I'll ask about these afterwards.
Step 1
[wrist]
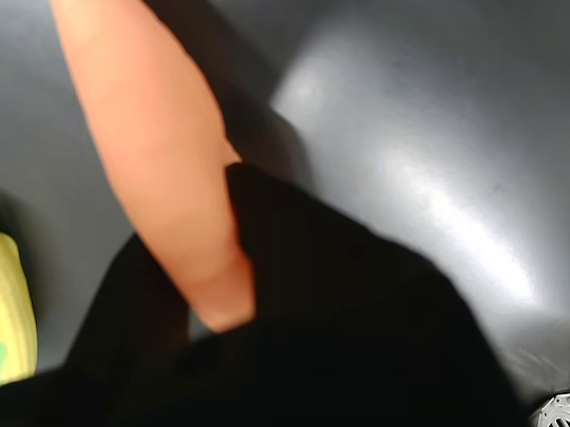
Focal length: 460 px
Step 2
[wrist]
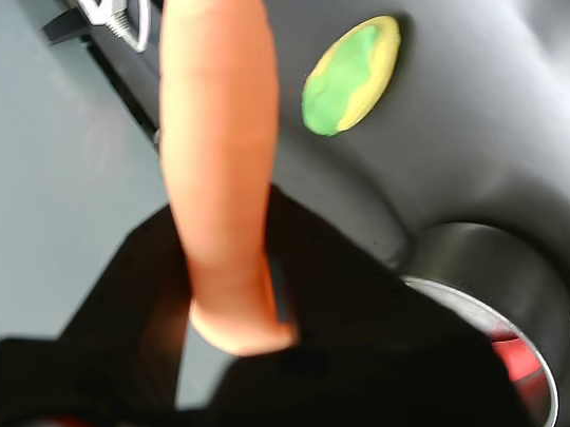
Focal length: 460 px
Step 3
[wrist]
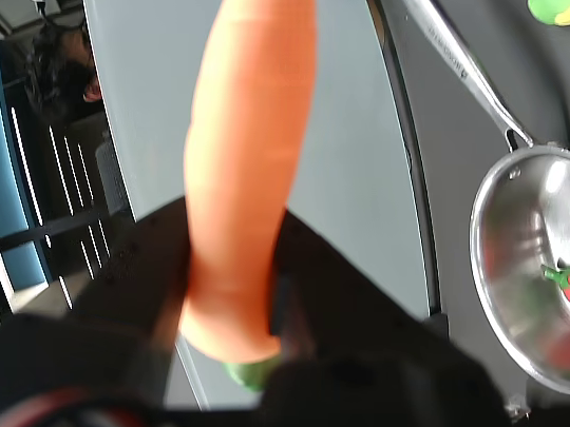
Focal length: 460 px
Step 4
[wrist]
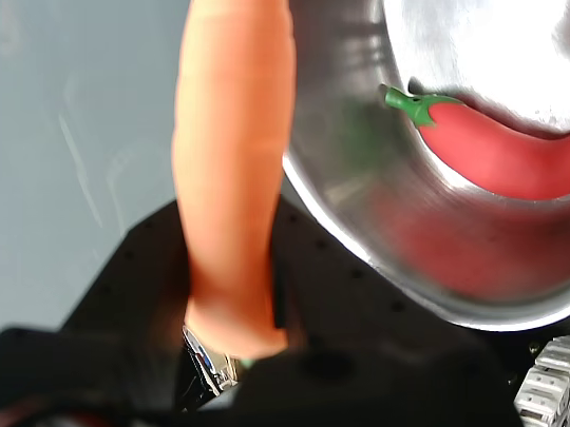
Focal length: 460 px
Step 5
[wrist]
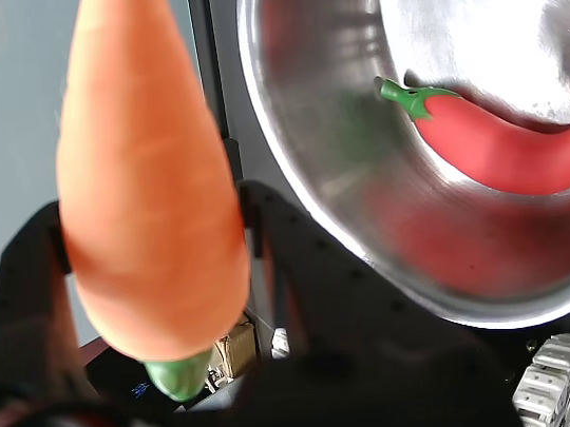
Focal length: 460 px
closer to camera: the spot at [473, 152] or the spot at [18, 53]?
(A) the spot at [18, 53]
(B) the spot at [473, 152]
B

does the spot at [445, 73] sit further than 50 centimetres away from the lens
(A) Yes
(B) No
B

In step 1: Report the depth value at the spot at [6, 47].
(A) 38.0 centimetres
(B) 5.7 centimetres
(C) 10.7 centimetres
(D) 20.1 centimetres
C

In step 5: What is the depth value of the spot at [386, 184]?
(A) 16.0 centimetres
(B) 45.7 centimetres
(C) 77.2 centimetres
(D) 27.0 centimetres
D

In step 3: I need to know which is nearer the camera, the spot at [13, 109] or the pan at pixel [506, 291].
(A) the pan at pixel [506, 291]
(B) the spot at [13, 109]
A

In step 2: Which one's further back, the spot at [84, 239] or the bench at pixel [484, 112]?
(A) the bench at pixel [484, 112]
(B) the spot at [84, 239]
B

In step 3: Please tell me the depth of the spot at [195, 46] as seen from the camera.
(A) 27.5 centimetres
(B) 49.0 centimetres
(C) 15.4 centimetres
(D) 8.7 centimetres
B

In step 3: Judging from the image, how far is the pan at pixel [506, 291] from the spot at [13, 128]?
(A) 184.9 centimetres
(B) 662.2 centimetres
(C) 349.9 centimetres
C

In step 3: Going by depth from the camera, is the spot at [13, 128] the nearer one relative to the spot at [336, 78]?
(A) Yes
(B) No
B

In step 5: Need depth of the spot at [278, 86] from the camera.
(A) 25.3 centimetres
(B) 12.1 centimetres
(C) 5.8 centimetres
A

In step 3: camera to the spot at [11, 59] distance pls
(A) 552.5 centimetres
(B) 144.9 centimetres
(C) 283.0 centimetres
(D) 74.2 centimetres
C

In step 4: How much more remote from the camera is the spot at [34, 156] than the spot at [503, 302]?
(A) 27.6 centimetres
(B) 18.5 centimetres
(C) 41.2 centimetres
B

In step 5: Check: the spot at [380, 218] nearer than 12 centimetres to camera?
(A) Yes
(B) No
B

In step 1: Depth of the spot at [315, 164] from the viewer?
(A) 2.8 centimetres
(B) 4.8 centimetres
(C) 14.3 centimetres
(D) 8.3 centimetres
C

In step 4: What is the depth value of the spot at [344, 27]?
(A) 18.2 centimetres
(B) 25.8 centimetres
B

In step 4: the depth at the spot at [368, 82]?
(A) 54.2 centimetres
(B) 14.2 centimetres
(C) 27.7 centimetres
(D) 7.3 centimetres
C

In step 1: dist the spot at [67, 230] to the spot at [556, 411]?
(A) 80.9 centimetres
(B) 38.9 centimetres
B

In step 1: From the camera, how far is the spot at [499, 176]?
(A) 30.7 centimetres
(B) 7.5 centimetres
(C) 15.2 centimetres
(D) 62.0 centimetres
C

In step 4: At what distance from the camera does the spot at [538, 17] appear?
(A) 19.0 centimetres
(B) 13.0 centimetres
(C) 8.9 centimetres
A

